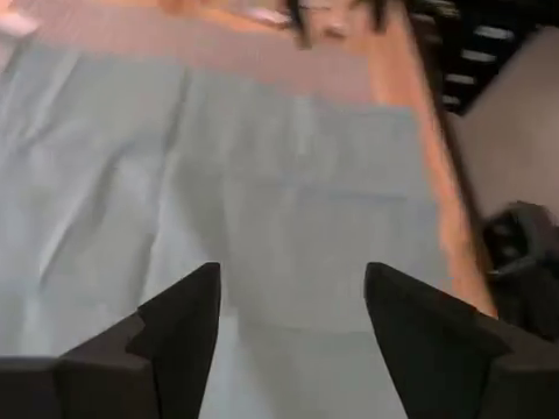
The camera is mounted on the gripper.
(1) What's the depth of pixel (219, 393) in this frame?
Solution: 21.4 centimetres
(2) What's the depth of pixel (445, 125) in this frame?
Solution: 39.2 centimetres
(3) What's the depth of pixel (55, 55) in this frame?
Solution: 33.6 centimetres
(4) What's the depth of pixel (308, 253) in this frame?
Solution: 27.9 centimetres
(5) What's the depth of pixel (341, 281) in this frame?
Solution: 27.3 centimetres
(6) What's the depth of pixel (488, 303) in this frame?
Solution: 28.9 centimetres
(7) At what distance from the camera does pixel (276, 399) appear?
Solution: 21.9 centimetres
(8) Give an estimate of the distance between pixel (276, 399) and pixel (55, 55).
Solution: 34.7 centimetres
